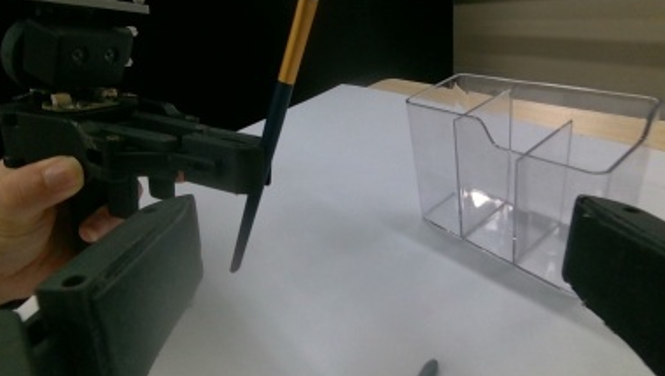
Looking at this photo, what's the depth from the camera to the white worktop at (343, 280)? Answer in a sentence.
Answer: The camera is 10.5 inches from the white worktop at (343, 280).
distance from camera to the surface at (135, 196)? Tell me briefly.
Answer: About 7.9 inches from the camera.
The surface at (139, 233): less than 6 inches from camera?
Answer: Yep.
